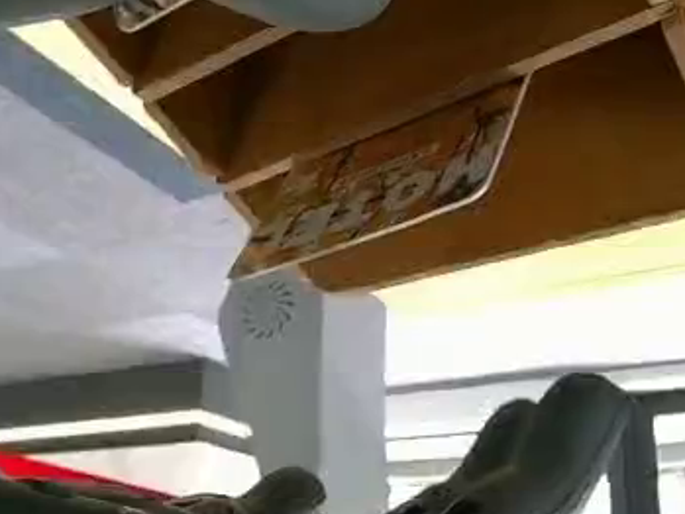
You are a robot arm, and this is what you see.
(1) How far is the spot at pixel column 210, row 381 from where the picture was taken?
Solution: The spot at pixel column 210, row 381 sits about 2.78 meters away.
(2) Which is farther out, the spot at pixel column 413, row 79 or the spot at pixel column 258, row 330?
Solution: The spot at pixel column 258, row 330, I'd say.
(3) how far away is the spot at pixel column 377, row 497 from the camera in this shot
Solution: About 1.25 meters from the camera.
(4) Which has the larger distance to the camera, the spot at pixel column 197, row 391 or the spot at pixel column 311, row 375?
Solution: The spot at pixel column 197, row 391 sits farther back.
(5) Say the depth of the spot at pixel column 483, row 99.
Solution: Estimated at 0.15 meters.
